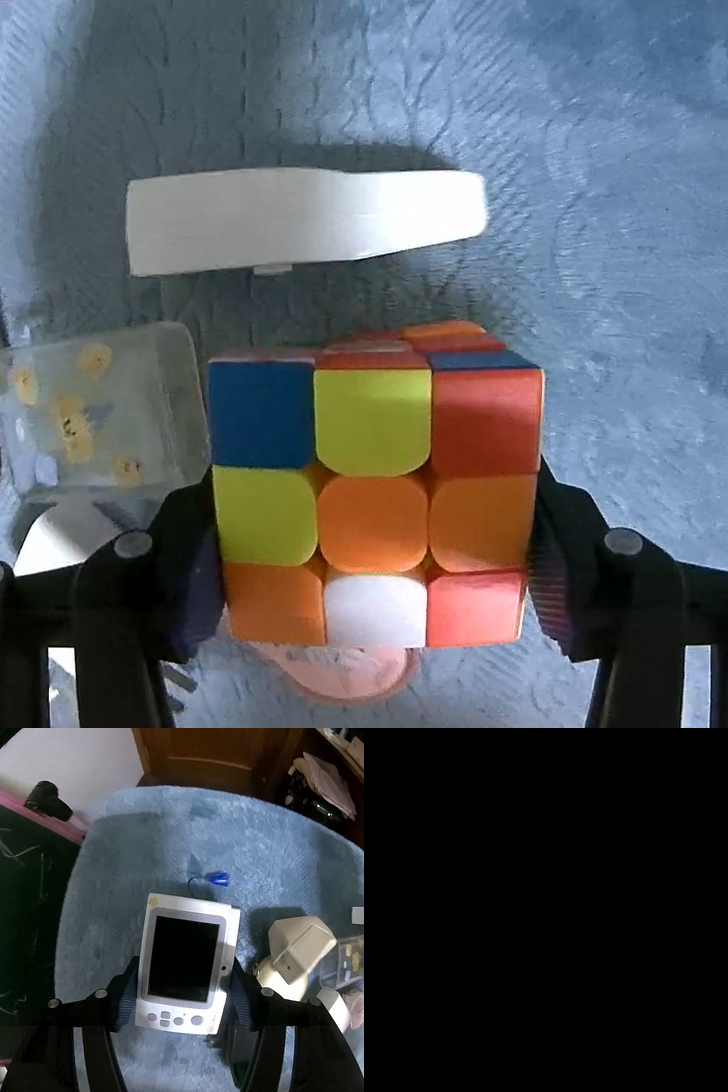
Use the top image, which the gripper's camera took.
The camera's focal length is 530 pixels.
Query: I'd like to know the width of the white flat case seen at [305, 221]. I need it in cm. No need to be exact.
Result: 2
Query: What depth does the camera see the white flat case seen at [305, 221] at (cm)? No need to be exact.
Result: 10
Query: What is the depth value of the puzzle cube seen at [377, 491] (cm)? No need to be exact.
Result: 8
